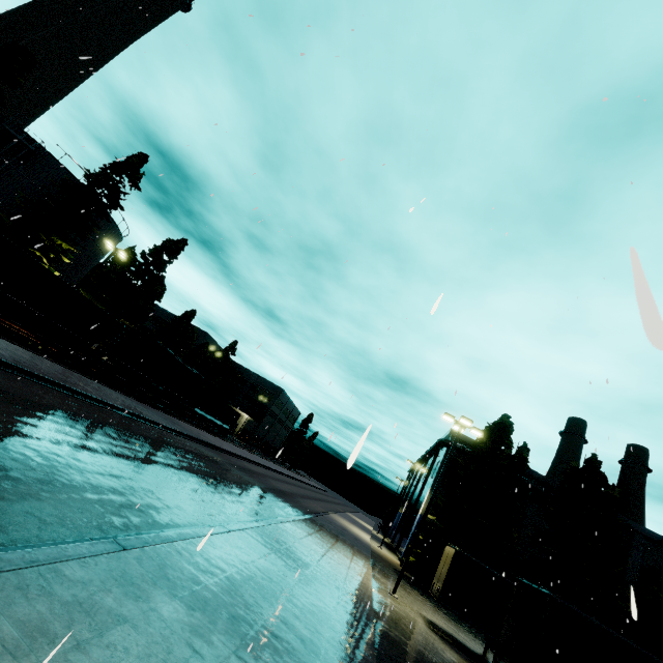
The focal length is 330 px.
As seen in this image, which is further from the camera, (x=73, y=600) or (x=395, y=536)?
(x=395, y=536)

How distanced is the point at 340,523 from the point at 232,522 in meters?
25.4

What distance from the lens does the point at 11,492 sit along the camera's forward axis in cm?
599

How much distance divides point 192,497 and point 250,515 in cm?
394

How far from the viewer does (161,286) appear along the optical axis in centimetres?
6044

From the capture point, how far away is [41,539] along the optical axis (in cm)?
531

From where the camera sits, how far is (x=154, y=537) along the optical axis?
22.8 feet

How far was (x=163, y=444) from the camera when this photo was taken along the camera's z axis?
18.5 meters

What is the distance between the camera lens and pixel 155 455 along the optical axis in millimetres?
15227

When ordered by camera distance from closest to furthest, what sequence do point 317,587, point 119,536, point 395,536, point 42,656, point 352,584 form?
point 42,656, point 119,536, point 317,587, point 352,584, point 395,536

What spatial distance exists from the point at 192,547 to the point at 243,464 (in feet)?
95.1

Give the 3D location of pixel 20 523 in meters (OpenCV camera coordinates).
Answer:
(-5.02, 3.10, 5.34)

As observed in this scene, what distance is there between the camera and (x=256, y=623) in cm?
621

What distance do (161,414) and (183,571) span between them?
84.4 feet

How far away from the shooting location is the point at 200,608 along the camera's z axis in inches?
220

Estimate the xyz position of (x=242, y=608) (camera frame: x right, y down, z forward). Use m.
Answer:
(-1.71, 5.37, 6.42)

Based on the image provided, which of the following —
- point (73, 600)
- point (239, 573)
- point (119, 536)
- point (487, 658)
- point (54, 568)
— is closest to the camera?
point (73, 600)

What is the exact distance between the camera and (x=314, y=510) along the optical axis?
34031 mm

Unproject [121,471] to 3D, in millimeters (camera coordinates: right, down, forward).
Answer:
(-6610, 4423, 10445)

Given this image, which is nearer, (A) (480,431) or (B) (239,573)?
(B) (239,573)

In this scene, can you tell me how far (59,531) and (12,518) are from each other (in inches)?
29.1

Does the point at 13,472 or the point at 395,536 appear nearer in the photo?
the point at 13,472

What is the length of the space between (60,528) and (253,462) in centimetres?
3938
